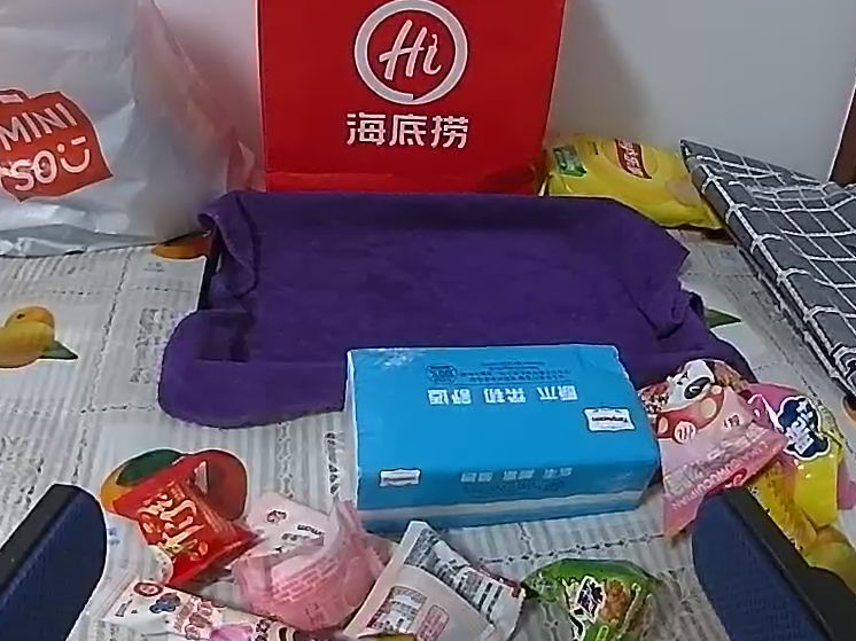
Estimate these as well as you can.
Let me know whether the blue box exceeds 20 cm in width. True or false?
false
